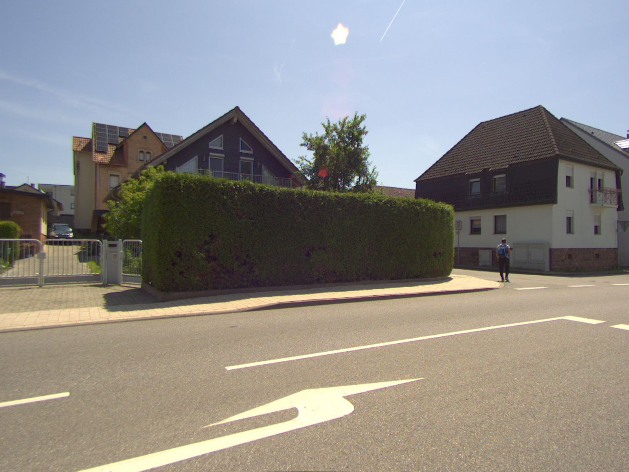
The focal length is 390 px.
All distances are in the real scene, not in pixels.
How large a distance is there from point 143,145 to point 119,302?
3883cm

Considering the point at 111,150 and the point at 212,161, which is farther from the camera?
the point at 111,150

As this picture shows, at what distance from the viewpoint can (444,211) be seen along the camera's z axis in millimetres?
14821

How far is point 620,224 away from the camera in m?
31.0

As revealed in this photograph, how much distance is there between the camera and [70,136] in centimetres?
4359

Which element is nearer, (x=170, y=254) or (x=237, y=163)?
(x=170, y=254)

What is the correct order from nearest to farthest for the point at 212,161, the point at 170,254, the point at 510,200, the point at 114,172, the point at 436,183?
1. the point at 170,254
2. the point at 212,161
3. the point at 510,200
4. the point at 436,183
5. the point at 114,172

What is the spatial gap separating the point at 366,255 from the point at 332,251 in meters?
1.31

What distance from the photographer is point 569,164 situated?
83.5 feet

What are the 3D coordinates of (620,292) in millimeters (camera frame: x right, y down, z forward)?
(9039, 1611, 11581)

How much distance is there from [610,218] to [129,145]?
4435 centimetres

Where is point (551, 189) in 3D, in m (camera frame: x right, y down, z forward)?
(14.32, -2.67, 23.64)

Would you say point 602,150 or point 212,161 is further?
point 602,150

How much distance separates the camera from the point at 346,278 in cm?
1149

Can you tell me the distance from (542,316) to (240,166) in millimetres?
19724

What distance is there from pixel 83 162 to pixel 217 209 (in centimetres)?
4226

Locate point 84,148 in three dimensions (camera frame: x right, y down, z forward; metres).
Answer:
(-25.82, -9.42, 43.02)

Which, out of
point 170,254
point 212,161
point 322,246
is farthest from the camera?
point 212,161

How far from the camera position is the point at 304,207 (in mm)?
10600

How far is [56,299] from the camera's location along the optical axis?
8296mm

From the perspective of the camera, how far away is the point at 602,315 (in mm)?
7875

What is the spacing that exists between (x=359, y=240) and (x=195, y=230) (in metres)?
4.96

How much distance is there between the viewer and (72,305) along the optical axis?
25.4ft
